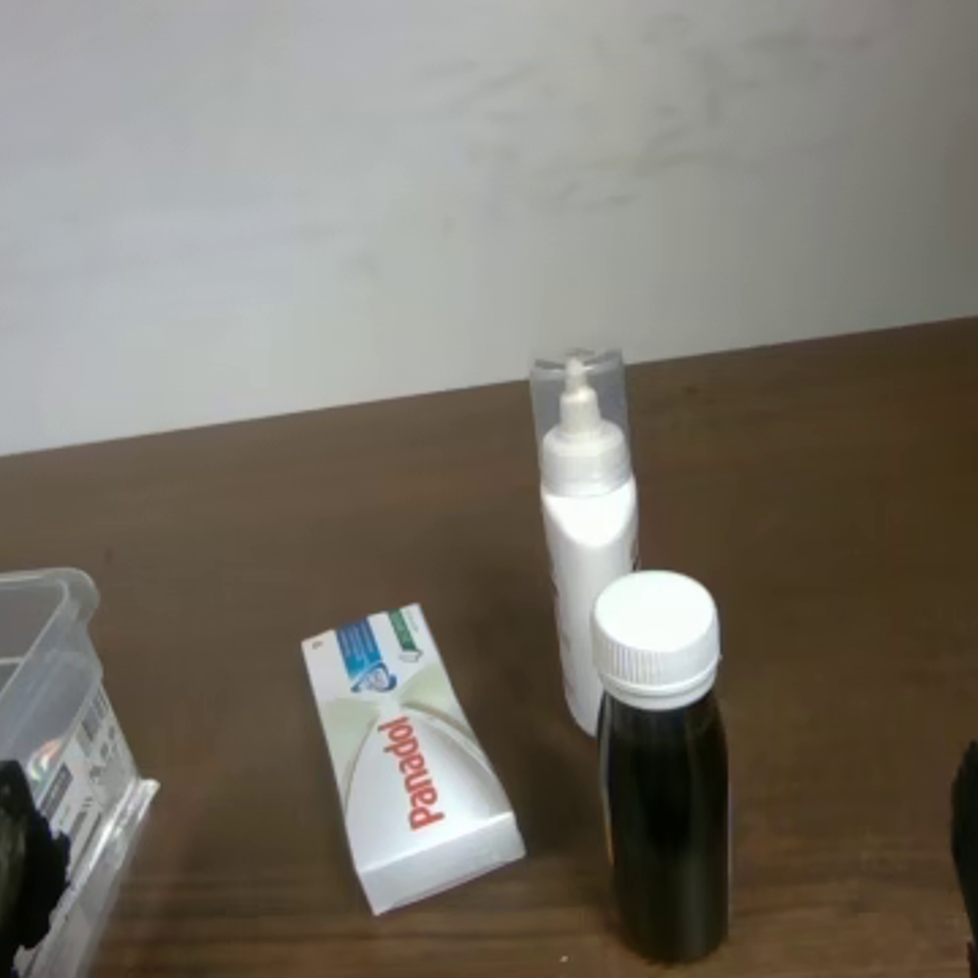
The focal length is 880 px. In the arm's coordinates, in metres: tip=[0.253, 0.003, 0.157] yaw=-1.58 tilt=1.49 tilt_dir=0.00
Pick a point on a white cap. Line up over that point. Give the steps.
White cap: pixel (658, 637)
Spot straight below the gripper: below the picture
Gap right in the picture ≈ 0.037 m
Gap up in the picture ≈ 0.095 m
Picture right, in the arm's axes = (cos(yaw), sin(yaw)) = (cos(-1.58), sin(-1.58)) = (-0.009, -1.000)
Picture up, in the arm's axes = (-sin(yaw), cos(yaw)) = (1.000, -0.009)
Move = gap right × picture right + gap up × picture up = 0.037 × (-0.009, -1.000) + 0.095 × (1.000, -0.009) = (0.095, -0.038) m
New position = tip + move = (0.253, 0.003) + (0.095, -0.038) = (0.348, -0.035) m
Length of the move = √(0.095² + (-0.038)²) = 0.102 m
Lined up to begin with (within 0.02 m)? 0.102 ≥ 0.02, so no
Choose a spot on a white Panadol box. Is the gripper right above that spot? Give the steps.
White Panadol box: pixel (408, 759)
Spot straight below the gripper: below the picture
Gap right in the picture ≈ -0.040 m
Gap up in the picture ≈ 0.149 m
Picture right, in the arm's axes = (cos(yaw), sin(yaw)) = (cos(-1.58), sin(-1.58)) = (-0.009, -1.000)
Picture up, in the arm's axes = (-sin(yaw), cos(yaw)) = (1.000, -0.009)
Move = gap right × picture right + gap up × picture up = -0.040 × (-0.009, -1.000) + 0.149 × (1.000, -0.009) = (0.149, 0.039) m
New position = tip + move = (0.253, 0.003) + (0.149, 0.039) = (0.402, 0.042) m
Length of the move = √(0.149² + 0.039²) = 0.154 m
Lined up (within 0.02 m)? 0.154 ≥ 0.02, so no
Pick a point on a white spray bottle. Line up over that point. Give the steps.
White spray bottle: pixel (582, 544)
Spot straight below the gripper: below the picture
Gap right in the picture ≈ 0.026 m
Gap up in the picture ≈ 0.167 m
Picture right, in the arm's axes = (cos(yaw), sin(yaw)) = (cos(-1.58), sin(-1.58)) = (-0.009, -1.000)
Picture up, in the arm's axes = (-sin(yaw), cos(yaw)) = (1.000, -0.009)
Move = gap right × picture right + gap up × picture up = 0.026 × (-0.009, -1.000) + 0.167 × (1.000, -0.009) = (0.167, -0.028) m
New position = tip + move = (0.253, 0.003) + (0.167, -0.028) = (0.420, -0.025) m
Length of the move = √(0.167² + (-0.028)²) = 0.169 m
Lined up to begin with (within 0.02 m)? 0.169 ≥ 0.02, so no
